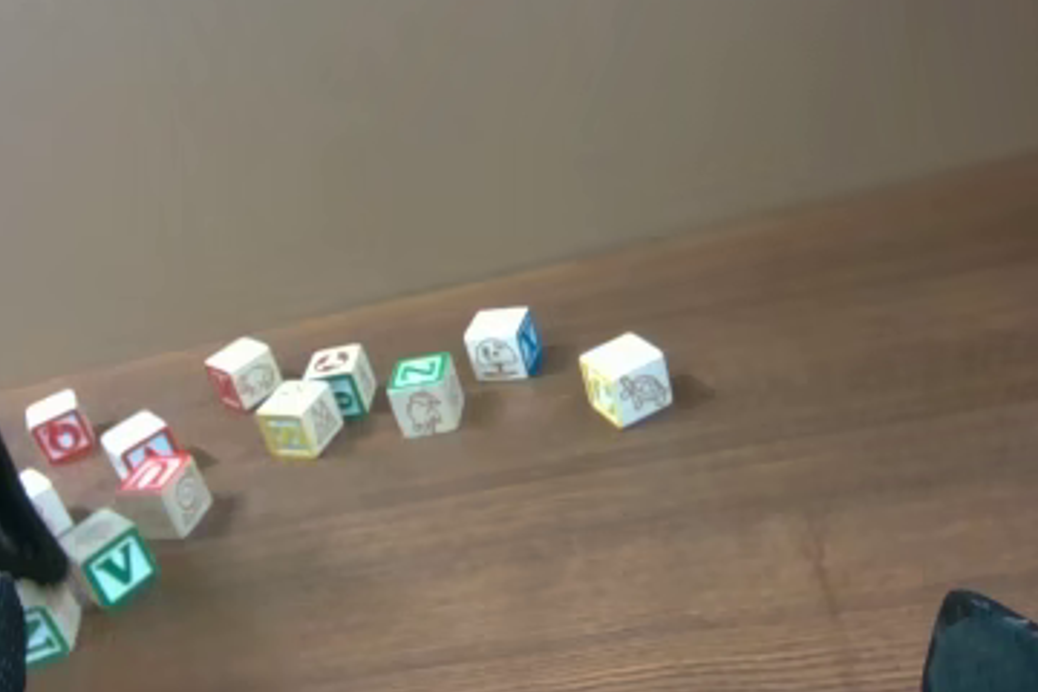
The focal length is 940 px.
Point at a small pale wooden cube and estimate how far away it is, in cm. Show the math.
Position in the image: (301, 422)
Endpoints: (258, 419), (341, 419)
Span in pixels = 341 - 258 = 83 px
Actual span: about 4.4 cm
Depth = focal length * actual span / span in pixels = 940 * 4.4 / 83 = 49.8 cm
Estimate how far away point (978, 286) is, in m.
0.472
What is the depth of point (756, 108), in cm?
59.0
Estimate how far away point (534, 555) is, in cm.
38.1
